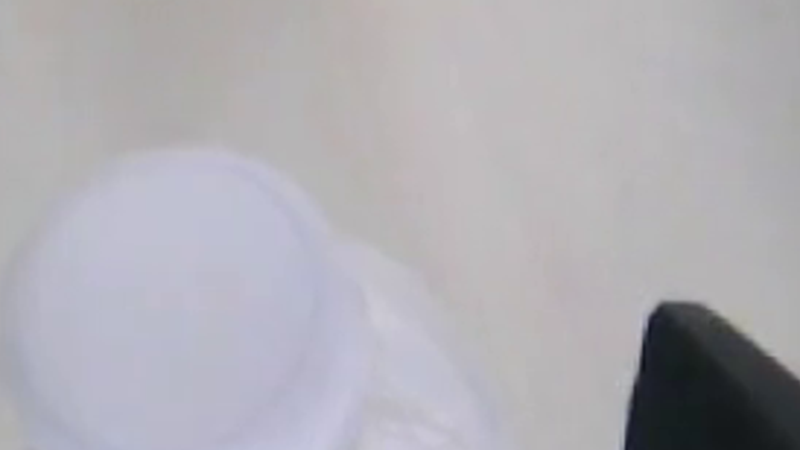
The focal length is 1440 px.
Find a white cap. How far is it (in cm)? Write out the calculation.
Location: (185, 340)
Edge pixels: (4, 337), (366, 337)
Size in the image = 366 - 4 = 362 px
Actual size ≈ 3.2 cm
Depth = focal length * actual size / size in the image = 1440 * 3.2 / 362 = 12.7 cm
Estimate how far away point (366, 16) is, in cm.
37.2
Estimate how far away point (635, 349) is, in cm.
31.9
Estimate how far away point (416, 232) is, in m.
0.34
